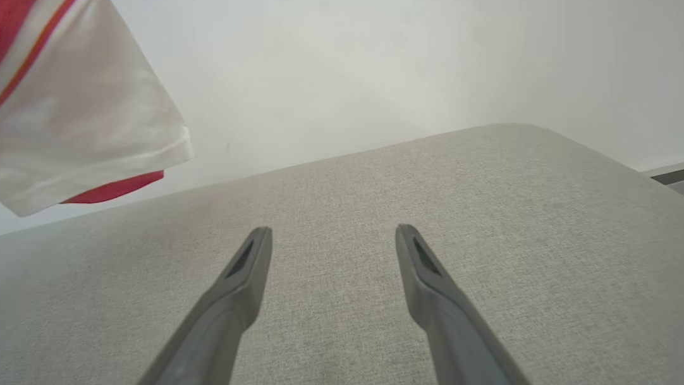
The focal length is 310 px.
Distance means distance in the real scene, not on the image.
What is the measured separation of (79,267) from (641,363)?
46.4 cm

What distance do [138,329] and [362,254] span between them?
182mm

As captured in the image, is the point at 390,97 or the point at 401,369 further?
the point at 390,97

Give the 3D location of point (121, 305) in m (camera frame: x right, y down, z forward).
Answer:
(-0.184, 0.094, 0.248)

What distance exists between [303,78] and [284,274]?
0.44 metres

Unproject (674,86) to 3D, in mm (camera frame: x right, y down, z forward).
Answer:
(719, -232, 653)

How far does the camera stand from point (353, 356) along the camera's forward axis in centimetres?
18.0

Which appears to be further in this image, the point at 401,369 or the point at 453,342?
the point at 401,369

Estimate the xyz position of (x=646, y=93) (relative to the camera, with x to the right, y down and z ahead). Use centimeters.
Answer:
(65.0, -21.4, 65.4)

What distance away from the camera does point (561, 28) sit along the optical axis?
1.926ft

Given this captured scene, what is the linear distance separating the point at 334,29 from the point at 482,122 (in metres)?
0.34

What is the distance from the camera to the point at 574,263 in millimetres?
213

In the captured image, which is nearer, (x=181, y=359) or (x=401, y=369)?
(x=181, y=359)

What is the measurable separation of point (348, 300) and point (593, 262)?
0.582 ft

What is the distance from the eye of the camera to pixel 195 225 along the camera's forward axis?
1.126 ft

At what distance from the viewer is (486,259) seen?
22.8 centimetres

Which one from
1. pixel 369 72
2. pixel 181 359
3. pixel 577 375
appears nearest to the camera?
pixel 181 359

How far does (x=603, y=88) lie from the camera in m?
0.64

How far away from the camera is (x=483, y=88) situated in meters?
0.62

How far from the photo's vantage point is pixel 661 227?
23.3 centimetres

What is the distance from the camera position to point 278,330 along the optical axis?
0.666 feet

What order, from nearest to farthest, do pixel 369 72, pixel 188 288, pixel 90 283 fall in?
pixel 188 288
pixel 90 283
pixel 369 72

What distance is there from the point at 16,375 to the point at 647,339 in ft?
1.39
